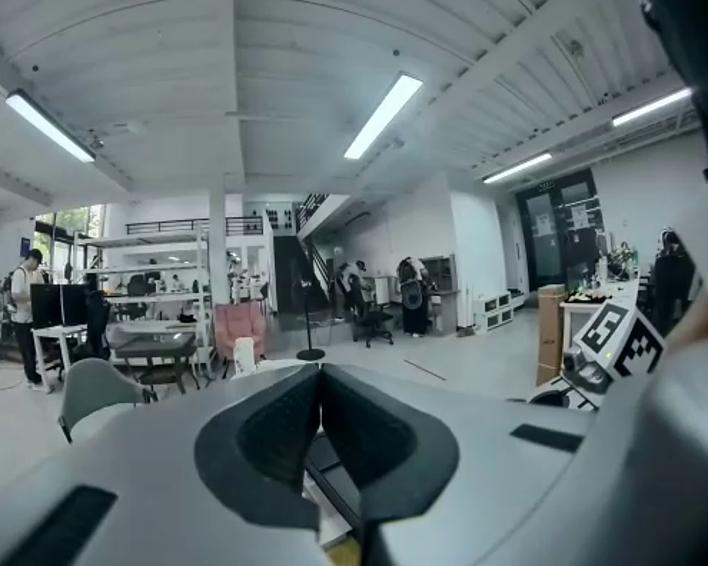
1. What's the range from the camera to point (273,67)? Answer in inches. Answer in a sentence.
The depth of point (273,67) is 46.6 in.
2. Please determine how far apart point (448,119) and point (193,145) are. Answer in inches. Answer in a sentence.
The direct distance between point (448,119) and point (193,145) works out to 123.9 in.
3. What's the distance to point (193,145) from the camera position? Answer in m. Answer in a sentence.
The z-distance from the camera to point (193,145) is 1.845 m.
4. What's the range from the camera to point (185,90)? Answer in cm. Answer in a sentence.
Point (185,90) is at a depth of 110.2 cm.
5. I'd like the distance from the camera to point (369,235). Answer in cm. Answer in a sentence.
The distance from the camera to point (369,235) is 538.1 cm.
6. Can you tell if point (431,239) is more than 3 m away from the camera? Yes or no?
yes
